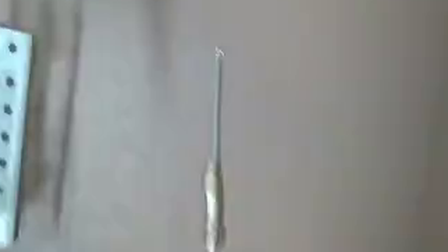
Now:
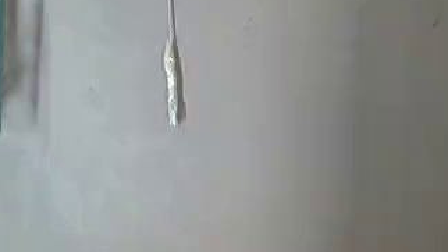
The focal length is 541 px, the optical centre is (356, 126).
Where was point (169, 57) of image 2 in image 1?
[210, 177]
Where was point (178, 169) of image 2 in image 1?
out of view
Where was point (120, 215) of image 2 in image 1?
out of view
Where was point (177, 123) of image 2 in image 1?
[215, 251]
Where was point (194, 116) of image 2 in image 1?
[235, 240]
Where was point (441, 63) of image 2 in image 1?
out of view
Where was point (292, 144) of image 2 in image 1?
out of view
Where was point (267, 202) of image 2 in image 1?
out of view
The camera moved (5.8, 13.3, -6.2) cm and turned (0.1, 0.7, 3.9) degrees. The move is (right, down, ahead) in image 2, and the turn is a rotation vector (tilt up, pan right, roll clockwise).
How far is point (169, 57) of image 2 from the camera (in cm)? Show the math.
Match in image 1: (210, 177)
Lens distortion: small
With the camera's turn undone = (210, 177) rotated by (-0.1, -0.7, -3.9) degrees = (207, 188)
Parallax in y = 188 − 57 = 131 px
Pixels from centre = 188 − 126 = 62 px
Depth = (focal length × move down − pixels from centre × move ahead) / parallax = (541 × 13.3 − 62 × (-6.2)) / 131 = (7195.3 − (-384.4)) / 131 = 7579.7 / 131 = 57.9 cm
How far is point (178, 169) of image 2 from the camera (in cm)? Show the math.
Match in image 1: out of view, so can't triangulate
Depth by eye ≈ 59.8 cm
